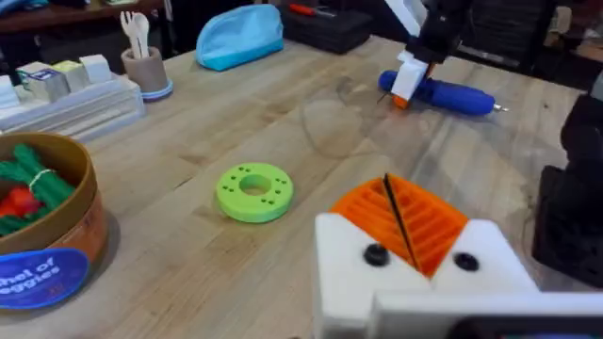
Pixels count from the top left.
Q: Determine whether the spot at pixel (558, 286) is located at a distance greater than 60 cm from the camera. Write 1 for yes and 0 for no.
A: 0
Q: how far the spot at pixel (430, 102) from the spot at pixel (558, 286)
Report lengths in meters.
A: roughly 0.376 m
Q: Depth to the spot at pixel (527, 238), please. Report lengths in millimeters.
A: I'd say 393 mm.
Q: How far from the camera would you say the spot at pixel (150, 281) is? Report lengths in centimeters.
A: The spot at pixel (150, 281) sits about 31.5 cm away.
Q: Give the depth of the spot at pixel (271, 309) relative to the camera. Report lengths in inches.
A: Close to 11.9 in.
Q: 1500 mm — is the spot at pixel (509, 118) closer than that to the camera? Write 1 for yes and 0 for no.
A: 1
